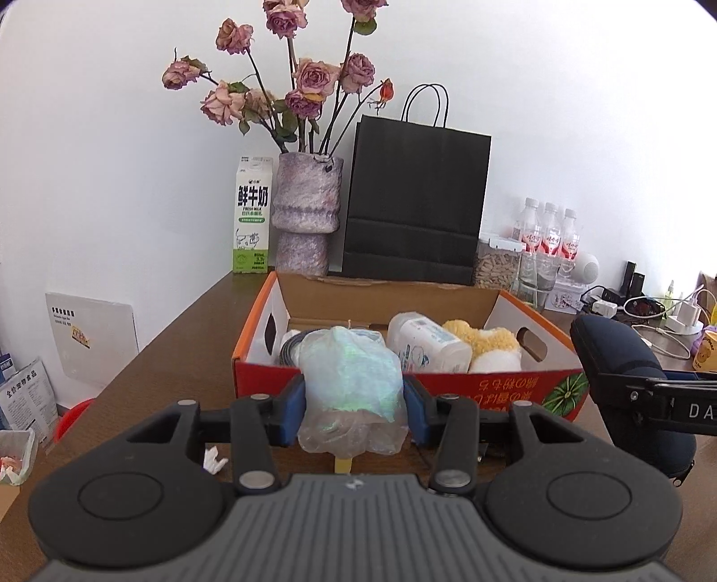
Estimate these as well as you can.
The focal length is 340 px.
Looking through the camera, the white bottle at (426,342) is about 29.8 cm away.
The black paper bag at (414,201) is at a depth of 59.8 cm.
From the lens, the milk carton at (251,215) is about 61.4 cm away.
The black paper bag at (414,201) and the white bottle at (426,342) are 37.5 cm apart.
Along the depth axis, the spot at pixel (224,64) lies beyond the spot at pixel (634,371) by 43.7 cm.
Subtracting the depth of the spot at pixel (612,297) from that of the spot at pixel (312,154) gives -15.8 cm.
